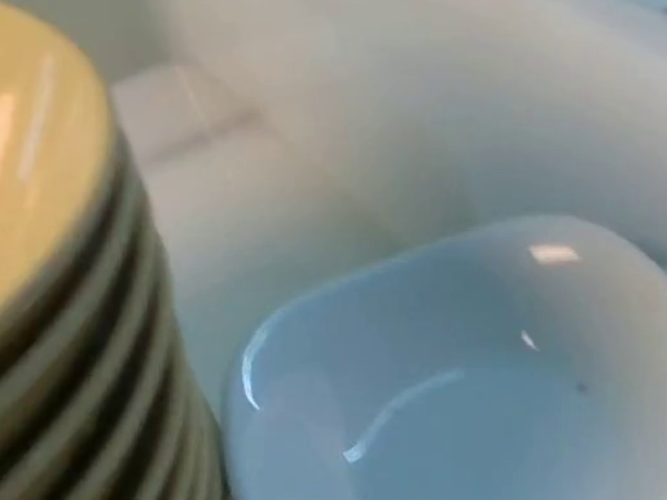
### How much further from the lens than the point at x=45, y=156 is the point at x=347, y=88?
Approx. 200 mm

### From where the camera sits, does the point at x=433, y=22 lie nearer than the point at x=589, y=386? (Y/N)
N

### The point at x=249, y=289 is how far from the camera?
Approx. 484 mm

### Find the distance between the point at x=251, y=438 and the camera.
Approx. 290 mm

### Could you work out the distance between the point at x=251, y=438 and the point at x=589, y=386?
Approx. 87 mm

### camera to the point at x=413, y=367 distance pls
Approx. 317 mm

